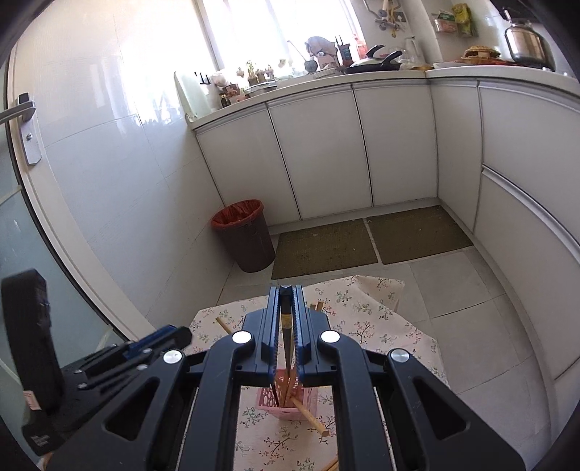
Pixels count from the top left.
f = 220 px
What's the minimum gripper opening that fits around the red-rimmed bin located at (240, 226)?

Approximately 22.5 cm.

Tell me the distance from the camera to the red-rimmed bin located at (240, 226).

Somewhere near 95.3 cm.

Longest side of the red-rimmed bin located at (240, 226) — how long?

36.8 cm or so.

